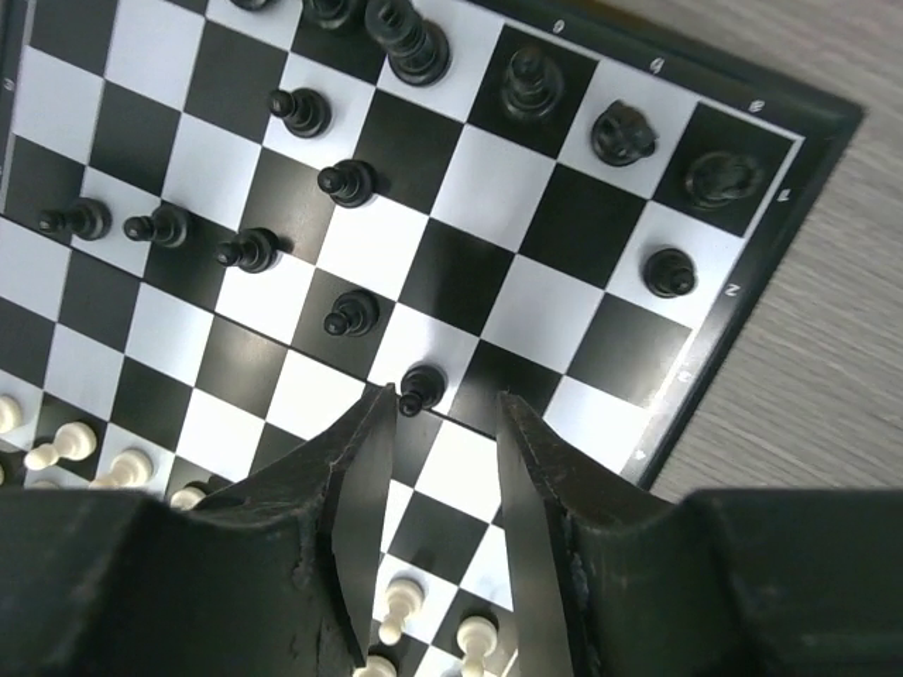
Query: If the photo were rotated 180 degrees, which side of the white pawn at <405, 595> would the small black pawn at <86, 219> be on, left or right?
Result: Right
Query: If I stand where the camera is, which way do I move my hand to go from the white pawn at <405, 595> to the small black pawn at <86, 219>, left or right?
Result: Left
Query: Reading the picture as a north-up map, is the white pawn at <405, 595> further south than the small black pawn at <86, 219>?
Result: Yes
